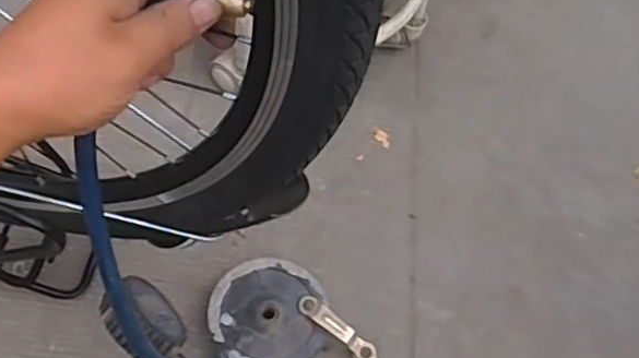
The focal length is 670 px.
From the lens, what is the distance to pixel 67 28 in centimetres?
27.9

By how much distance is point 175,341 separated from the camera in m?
0.510

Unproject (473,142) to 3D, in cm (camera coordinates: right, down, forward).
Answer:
(19.0, -4.4, 85.0)

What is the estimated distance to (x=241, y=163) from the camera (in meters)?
0.429

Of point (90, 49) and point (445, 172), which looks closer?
point (90, 49)

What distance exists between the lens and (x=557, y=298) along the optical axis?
0.767 m

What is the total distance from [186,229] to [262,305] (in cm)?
18.7

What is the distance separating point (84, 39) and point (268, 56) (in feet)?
0.314

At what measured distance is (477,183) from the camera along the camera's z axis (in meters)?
0.829

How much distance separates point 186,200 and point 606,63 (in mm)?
675

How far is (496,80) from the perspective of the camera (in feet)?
2.992

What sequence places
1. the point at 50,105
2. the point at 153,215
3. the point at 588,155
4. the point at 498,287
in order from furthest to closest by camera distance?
the point at 588,155, the point at 498,287, the point at 153,215, the point at 50,105

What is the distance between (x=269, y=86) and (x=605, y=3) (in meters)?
0.782

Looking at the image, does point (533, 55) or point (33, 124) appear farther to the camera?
point (533, 55)

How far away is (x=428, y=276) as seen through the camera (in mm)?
767

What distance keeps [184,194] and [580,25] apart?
70.0 centimetres

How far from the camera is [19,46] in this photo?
27.4 cm

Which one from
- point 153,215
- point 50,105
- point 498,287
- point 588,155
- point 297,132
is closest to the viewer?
point 50,105

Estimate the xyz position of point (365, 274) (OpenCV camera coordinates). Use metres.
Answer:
(0.052, 0.109, 0.759)

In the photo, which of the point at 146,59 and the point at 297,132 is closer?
the point at 146,59

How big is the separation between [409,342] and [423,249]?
0.376ft

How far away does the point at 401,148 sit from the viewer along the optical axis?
845mm

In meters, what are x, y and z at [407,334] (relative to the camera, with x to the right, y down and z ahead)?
(0.097, 0.171, 0.731)
